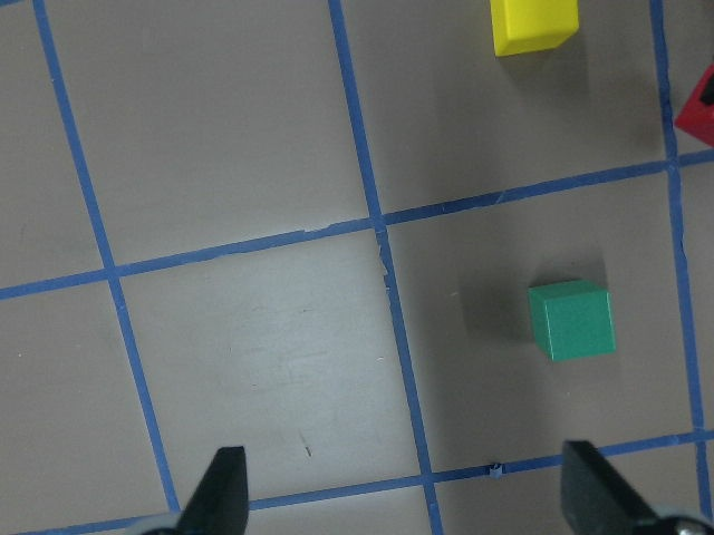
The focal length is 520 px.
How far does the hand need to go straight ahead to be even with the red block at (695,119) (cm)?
approximately 21.4 cm

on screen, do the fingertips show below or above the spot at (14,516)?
above

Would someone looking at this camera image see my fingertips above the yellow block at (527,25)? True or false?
false

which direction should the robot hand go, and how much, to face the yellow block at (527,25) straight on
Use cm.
right: 10.2 cm, up: 20.3 cm

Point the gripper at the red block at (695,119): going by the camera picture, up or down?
up

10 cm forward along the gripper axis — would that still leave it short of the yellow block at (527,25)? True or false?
true

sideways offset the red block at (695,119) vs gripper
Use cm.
right: 21.8 cm

